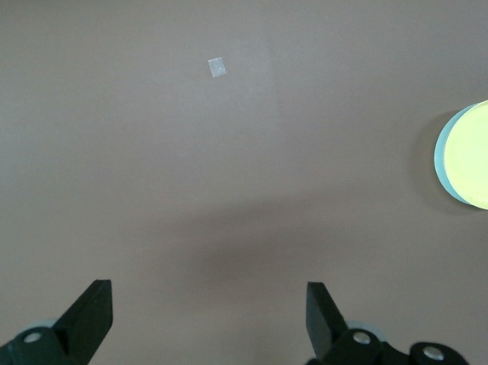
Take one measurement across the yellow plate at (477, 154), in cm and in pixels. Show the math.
True size ≈ 16.2 cm
Edge pixels: (472, 108), (472, 204)
Size in the image = 204 - 108 = 96 px
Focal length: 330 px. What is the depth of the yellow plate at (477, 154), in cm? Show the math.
Distance from the camera = focal length * true size / size in the image = 330 * 16.2 / 96 = 55.7 cm
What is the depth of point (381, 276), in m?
0.591
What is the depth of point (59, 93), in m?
0.573
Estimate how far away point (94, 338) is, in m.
0.133
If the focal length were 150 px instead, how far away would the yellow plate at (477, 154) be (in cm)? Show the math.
Distance from the camera = focal length * true size / size in the image = 150 * 16.2 / 96 = 25.3 cm
